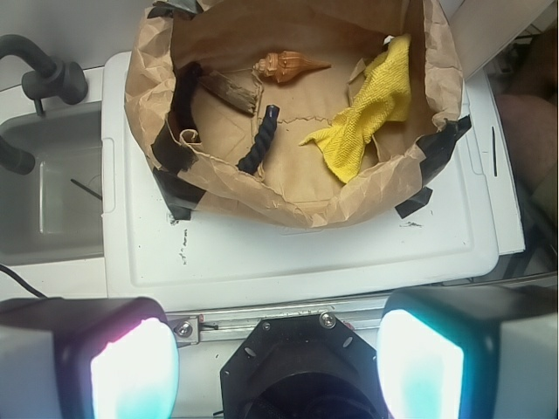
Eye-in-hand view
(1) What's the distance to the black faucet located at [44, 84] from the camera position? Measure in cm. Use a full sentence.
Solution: The range from the camera to the black faucet located at [44, 84] is 28.7 cm.
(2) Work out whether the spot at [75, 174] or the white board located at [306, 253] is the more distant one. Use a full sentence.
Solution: Looking at the spot at [75, 174] and the white board located at [306, 253], the one further back is the spot at [75, 174].
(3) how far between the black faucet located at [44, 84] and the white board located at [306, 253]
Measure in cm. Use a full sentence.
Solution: The real-world distance between the black faucet located at [44, 84] and the white board located at [306, 253] is approximately 32.8 cm.
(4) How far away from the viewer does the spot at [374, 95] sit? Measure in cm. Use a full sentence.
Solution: In camera coordinates, the spot at [374, 95] has a depth of 23.9 cm.
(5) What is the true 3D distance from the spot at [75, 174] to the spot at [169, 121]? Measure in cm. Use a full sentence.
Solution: A string stretched from the spot at [75, 174] to the spot at [169, 121] would measure 26.9 cm.
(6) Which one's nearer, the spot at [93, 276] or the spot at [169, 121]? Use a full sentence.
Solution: For the spot at [93, 276] versus the spot at [169, 121], closer to the camera is the spot at [169, 121].
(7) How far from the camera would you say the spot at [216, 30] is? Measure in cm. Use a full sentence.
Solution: In camera coordinates, the spot at [216, 30] has a depth of 25.8 cm.
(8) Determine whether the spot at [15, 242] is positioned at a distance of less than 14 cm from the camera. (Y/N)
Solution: N
